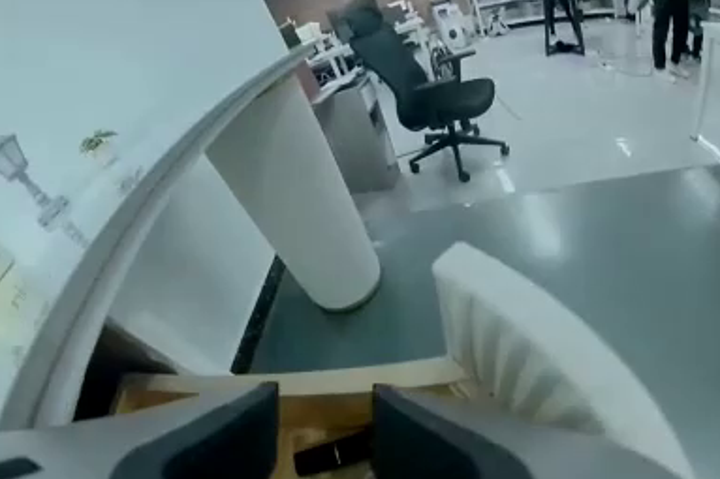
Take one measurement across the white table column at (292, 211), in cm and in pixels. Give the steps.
Actual size ≈ 25.4 cm
Edge pixels: (262, 234), (341, 177)
Size in pixels = √((341 - 262)² + (234 - 177)²) = 97 px
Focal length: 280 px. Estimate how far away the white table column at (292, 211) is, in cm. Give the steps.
Depth = focal length × actual size / size in pixels = 280 × 25.4 / 97 = 73.3 cm
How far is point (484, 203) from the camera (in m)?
1.075
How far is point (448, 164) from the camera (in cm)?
179.6
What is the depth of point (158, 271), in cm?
66.8
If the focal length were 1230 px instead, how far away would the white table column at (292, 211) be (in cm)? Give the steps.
Depth = focal length × actual size / size in pixels = 1230 × 25.4 / 97 = 322.1 cm
